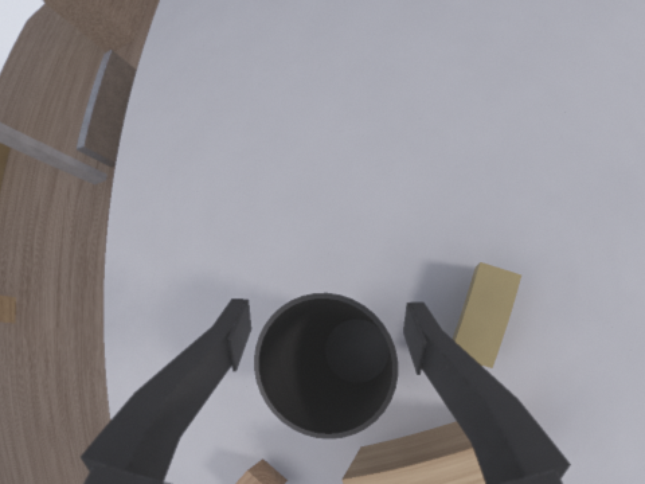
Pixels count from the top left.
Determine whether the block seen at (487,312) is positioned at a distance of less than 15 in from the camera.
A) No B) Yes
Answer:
B
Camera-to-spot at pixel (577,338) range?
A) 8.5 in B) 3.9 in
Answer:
A
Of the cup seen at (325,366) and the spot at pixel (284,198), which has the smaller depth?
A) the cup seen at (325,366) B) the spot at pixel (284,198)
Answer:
A
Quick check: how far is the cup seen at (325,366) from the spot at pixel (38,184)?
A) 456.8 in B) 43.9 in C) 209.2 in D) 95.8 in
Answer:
D
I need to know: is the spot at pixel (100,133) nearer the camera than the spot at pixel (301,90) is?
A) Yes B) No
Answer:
B
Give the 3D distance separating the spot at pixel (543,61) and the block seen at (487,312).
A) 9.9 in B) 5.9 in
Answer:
A
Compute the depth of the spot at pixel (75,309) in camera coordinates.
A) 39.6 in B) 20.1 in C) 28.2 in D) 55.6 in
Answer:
D
